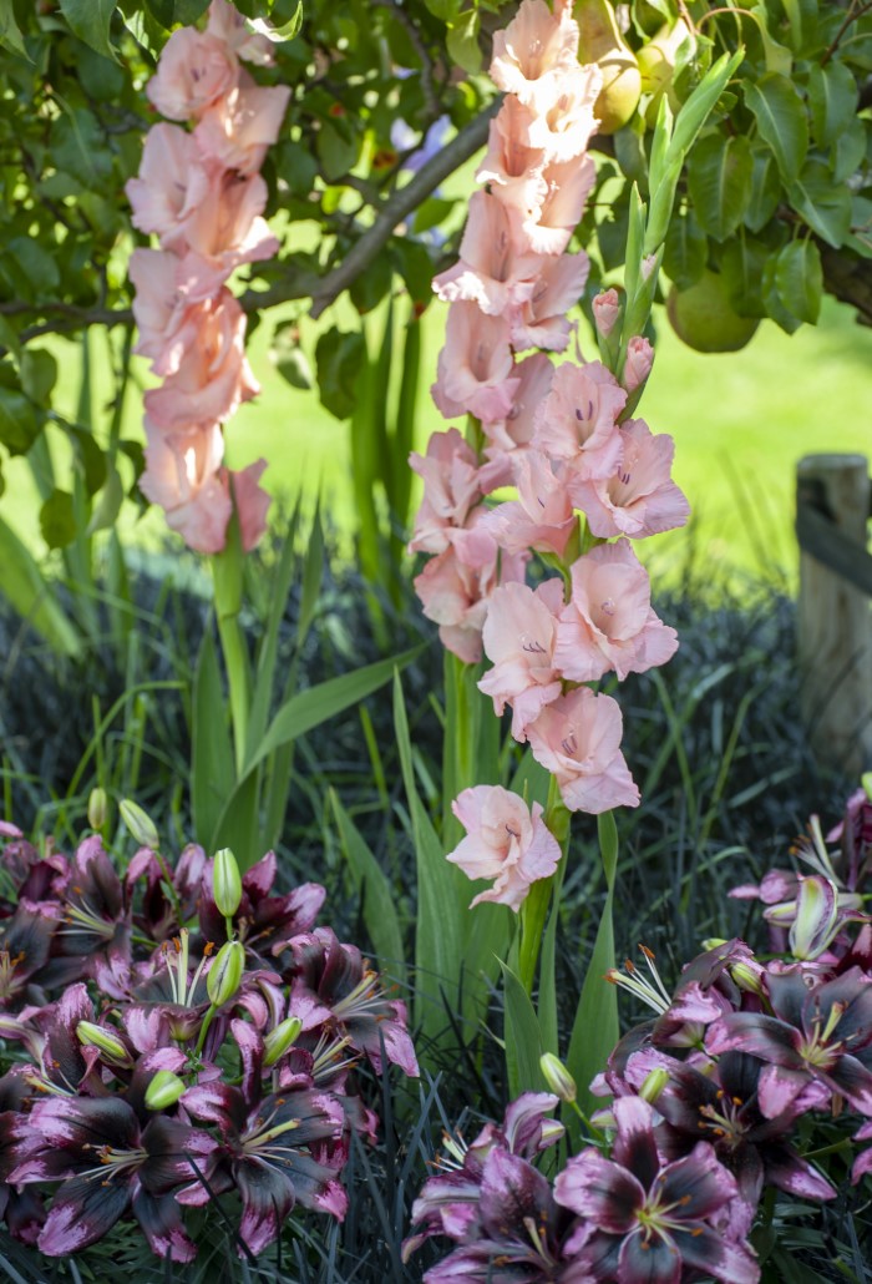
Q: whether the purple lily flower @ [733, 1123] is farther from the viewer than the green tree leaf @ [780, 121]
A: Nope
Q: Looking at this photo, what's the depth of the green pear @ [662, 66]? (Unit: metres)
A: 1.52
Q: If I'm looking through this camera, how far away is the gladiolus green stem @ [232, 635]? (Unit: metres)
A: 1.89
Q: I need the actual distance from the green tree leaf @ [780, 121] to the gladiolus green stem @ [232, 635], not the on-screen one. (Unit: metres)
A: 0.64
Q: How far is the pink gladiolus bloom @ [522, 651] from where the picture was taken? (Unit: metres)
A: 1.39
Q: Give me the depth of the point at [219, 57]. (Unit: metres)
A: 1.69
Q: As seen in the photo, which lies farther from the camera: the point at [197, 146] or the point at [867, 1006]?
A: point at [197, 146]
